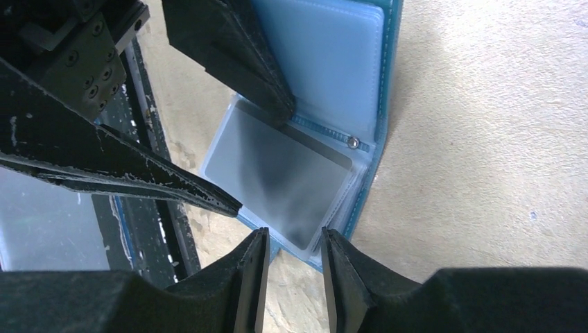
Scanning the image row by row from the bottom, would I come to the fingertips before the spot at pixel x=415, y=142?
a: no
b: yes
b
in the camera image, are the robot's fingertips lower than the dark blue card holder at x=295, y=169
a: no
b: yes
b
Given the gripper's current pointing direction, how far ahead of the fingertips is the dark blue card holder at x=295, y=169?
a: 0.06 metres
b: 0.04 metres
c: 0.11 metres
b
